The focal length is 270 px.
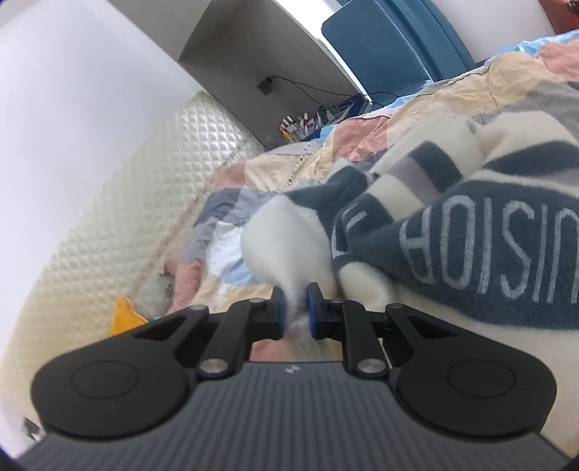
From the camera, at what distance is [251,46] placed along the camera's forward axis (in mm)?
1333

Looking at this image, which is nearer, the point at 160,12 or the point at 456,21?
the point at 160,12

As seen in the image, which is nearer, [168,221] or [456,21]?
[168,221]

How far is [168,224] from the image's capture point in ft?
3.383

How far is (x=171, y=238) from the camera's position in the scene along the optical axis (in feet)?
3.375

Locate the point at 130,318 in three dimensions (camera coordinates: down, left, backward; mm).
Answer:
(328, 571, -767)

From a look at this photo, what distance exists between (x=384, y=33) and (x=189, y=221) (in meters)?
1.273

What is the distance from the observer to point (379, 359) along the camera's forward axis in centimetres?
6.0

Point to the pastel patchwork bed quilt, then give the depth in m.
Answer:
(416, 109), 0.551 m

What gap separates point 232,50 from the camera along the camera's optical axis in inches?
54.28

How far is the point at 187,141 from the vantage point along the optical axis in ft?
3.751

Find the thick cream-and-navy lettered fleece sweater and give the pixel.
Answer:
[452, 232]

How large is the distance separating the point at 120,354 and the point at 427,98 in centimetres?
70.0

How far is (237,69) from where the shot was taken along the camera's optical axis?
4.582 ft

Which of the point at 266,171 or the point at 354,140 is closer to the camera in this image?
the point at 354,140

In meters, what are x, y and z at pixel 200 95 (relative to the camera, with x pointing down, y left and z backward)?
(-0.672, 0.490, -1.230)

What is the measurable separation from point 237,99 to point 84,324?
1342 mm

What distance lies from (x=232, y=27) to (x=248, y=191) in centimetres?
112.5

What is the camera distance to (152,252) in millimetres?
971
